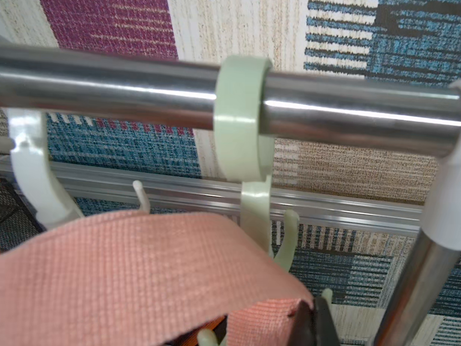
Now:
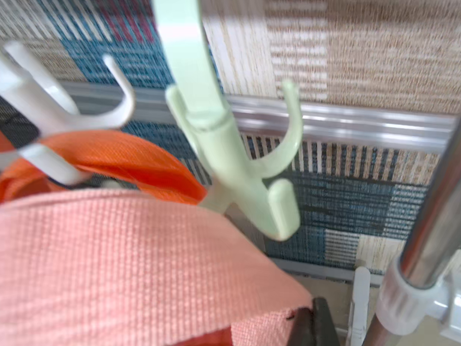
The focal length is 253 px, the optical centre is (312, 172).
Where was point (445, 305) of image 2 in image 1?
out of view
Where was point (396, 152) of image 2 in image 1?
[355, 230]
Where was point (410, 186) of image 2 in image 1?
[367, 256]
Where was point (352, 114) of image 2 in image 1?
[318, 200]
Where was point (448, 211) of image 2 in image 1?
[406, 314]
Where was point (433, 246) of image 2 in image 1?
[397, 336]
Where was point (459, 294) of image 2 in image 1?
out of view
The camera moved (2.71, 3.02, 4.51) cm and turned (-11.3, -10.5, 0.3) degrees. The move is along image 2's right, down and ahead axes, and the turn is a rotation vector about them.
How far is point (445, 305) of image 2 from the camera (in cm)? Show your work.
In image 1: out of view, so can't triangulate
Depth ~ 12.6 cm
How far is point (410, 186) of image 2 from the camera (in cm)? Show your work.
In image 1: (367, 256)
Lens distortion: small, but non-square pixels can throw off triangulation
Depth ~ 40.3 cm
